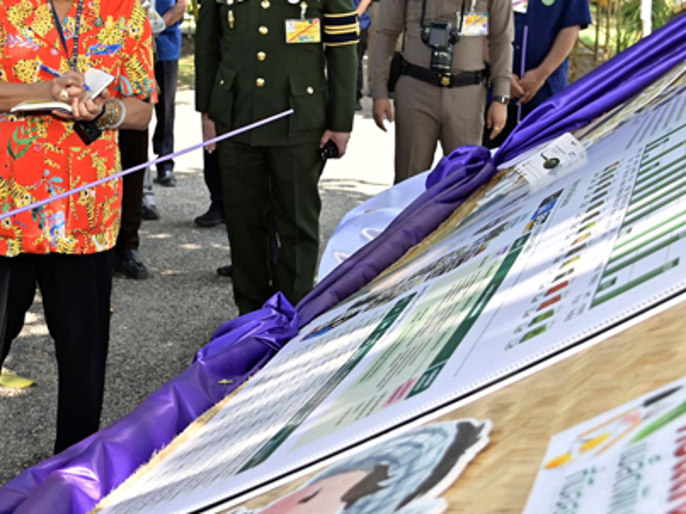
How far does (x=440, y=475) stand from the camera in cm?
132

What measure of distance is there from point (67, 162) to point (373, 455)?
261 cm

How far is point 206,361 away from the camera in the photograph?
2.70 meters

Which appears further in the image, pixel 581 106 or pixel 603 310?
pixel 581 106

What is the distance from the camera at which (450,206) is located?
3.71m

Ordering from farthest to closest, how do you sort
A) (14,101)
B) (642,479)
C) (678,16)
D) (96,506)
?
(678,16) → (14,101) → (96,506) → (642,479)

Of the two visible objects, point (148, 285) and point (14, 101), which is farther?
point (148, 285)

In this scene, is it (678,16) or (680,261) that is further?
(678,16)

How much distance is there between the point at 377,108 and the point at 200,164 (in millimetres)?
4492

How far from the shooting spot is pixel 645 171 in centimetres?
250

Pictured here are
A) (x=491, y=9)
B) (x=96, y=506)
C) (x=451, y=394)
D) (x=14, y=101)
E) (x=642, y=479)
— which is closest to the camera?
(x=642, y=479)

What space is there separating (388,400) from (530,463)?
489 millimetres

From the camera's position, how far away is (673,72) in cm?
414

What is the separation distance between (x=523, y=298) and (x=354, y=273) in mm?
1338

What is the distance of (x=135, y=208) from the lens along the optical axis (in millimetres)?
7214

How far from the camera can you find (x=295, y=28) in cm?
538

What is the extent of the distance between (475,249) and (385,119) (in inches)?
158

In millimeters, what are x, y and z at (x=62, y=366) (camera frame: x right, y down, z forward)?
(-891, 351, 4080)

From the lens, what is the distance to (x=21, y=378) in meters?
5.40

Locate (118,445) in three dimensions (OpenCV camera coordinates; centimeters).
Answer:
(-39, 33, 224)

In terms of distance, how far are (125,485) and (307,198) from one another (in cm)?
353

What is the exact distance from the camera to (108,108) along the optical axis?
3.93 metres

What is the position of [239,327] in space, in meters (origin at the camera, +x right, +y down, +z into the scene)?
(-0.23, 0.16, 2.91)
